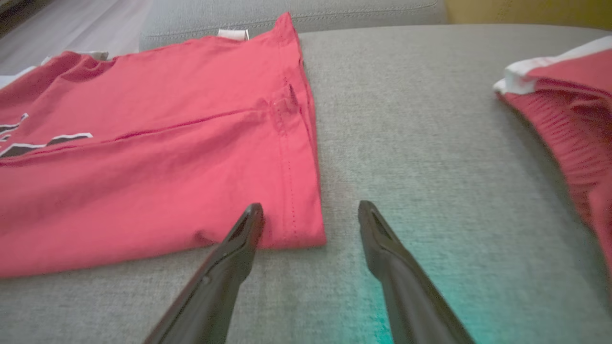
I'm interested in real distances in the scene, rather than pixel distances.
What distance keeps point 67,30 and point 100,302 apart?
2111mm

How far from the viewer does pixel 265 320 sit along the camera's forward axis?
9.2 cm

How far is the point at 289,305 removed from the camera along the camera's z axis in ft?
0.31

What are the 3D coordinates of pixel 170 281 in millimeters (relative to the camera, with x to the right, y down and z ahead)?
(-59, 39, 101)

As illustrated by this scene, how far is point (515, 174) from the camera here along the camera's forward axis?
120 mm

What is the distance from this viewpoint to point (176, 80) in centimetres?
19.1

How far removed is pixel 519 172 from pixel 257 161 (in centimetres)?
13.8

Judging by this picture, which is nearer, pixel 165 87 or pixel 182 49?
pixel 165 87

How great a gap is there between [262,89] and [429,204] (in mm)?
129

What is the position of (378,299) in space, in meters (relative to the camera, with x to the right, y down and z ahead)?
(0.029, 0.043, 0.093)

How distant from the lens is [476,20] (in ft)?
1.19

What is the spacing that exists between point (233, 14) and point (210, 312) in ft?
1.45

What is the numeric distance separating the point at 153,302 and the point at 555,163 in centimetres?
20.8

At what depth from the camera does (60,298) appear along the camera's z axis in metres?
0.10

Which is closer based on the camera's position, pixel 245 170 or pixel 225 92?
pixel 245 170

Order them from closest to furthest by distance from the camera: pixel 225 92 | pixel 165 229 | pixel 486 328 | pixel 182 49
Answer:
1. pixel 486 328
2. pixel 165 229
3. pixel 225 92
4. pixel 182 49

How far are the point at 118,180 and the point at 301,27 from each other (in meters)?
0.36

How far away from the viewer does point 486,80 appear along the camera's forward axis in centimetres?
16.6

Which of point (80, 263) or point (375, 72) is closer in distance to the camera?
point (80, 263)

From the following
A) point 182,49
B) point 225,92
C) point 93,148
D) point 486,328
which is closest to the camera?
point 486,328

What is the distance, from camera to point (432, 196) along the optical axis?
0.378 feet

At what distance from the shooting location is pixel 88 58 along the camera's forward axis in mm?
216

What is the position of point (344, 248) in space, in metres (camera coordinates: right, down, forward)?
(0.017, 0.025, 0.104)
